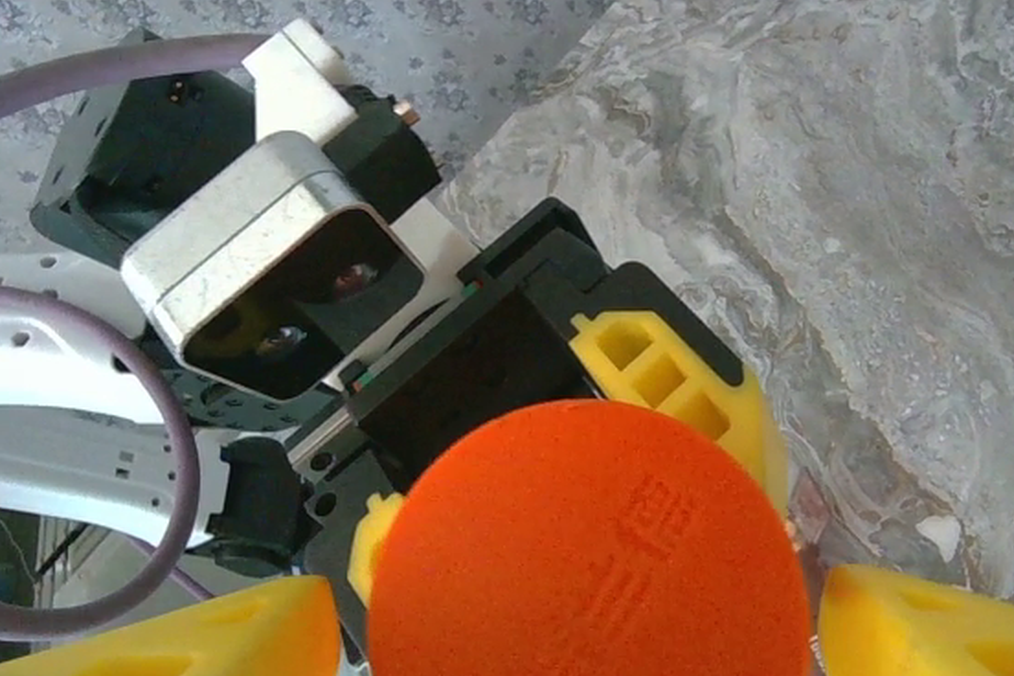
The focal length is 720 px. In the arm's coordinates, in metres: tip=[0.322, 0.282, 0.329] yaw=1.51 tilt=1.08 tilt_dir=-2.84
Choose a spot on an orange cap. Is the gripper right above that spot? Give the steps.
Orange cap: pixel (586, 601)
Spot straight below the gripper: (578, 604)
Gap right in the picture ≈ 0.011 m
Gap up in the picture ≈ -0.003 m
Picture right, in the arm's axes = (cos(yaw), sin(yaw)) = (cos(1.51), sin(1.51)) = (0.061, 0.998)
Picture up, in the arm's axes = (-sin(yaw), cos(yaw)) = (-0.998, 0.061)
Move = gap right × picture right + gap up × picture up = 0.011 × (0.061, 0.998) + (-0.003) × (-0.998, 0.061) = (0.004, 0.011) m
Target = tip + move = (0.322, 0.282) + (0.004, 0.011) = (0.326, 0.293) m
Length of the move = √(0.004² + 0.011²) = 0.012 m
Lined up (within 0.02 m)? 0.012 < 0.02, so yes
